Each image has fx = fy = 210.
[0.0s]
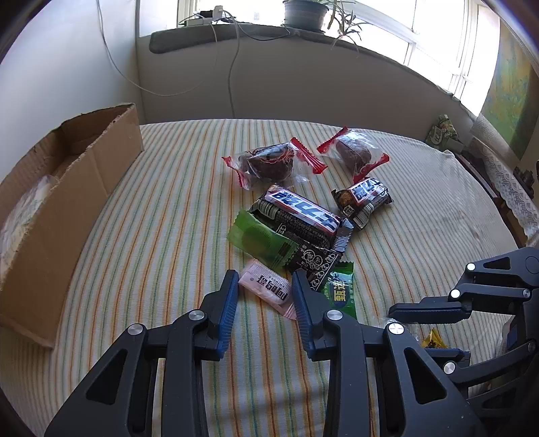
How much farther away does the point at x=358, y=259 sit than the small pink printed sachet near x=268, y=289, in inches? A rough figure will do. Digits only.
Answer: 1
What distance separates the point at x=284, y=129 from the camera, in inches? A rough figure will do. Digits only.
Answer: 11
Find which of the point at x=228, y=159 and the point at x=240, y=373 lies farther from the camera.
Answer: point at x=228, y=159
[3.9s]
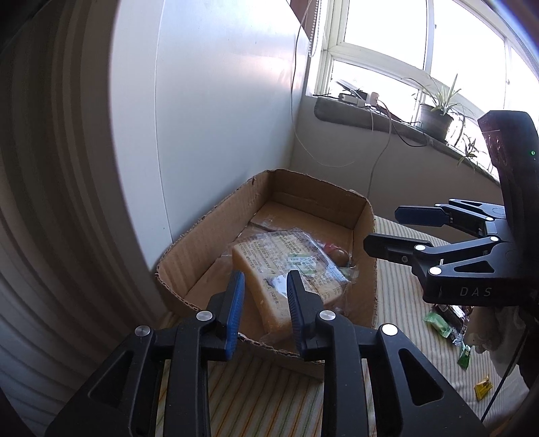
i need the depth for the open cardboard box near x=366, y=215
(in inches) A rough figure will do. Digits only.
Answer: 11
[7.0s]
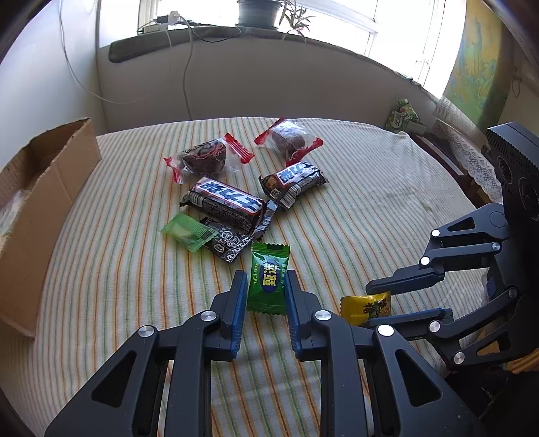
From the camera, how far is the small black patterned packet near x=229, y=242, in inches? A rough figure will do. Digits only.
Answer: 6
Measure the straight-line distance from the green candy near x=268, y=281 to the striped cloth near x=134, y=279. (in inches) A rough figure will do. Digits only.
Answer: 4
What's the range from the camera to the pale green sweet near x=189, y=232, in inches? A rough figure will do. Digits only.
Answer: 6
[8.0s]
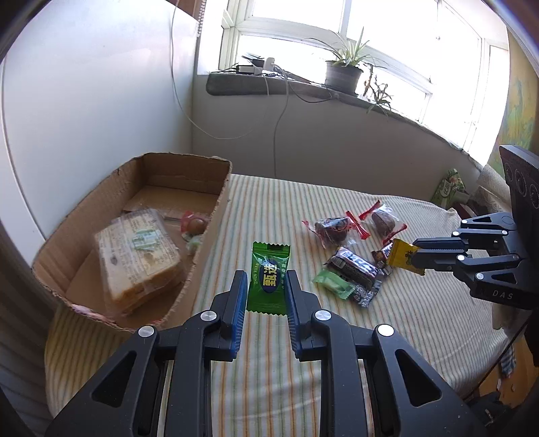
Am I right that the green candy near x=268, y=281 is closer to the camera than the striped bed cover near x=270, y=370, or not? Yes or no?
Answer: yes
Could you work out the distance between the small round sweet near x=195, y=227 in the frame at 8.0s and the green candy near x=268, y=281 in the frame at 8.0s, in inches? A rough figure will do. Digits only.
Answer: 6
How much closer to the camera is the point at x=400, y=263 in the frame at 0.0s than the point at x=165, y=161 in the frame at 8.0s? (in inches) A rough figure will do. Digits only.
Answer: 6
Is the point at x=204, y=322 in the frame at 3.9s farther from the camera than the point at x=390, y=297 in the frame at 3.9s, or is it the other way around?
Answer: point at x=390, y=297 in the frame at 3.9s
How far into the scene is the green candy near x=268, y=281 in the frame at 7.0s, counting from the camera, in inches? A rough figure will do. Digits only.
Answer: 5
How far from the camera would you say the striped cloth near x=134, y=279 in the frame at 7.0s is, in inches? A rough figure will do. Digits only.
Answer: 5
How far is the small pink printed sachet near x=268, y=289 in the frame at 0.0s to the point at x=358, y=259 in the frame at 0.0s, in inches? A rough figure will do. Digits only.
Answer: 3
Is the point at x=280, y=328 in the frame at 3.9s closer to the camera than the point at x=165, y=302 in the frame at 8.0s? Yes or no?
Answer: yes
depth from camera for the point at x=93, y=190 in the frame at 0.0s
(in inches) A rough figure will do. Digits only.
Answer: 5
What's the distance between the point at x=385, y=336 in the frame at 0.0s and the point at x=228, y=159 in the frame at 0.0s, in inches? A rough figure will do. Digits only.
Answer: 7
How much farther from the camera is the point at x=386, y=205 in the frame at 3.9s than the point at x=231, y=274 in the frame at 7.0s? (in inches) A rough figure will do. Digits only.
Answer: 21
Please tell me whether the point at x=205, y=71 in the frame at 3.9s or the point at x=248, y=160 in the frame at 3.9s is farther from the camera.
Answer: point at x=248, y=160 in the frame at 3.9s
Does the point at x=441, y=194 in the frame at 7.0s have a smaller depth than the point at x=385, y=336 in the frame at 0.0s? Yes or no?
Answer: no
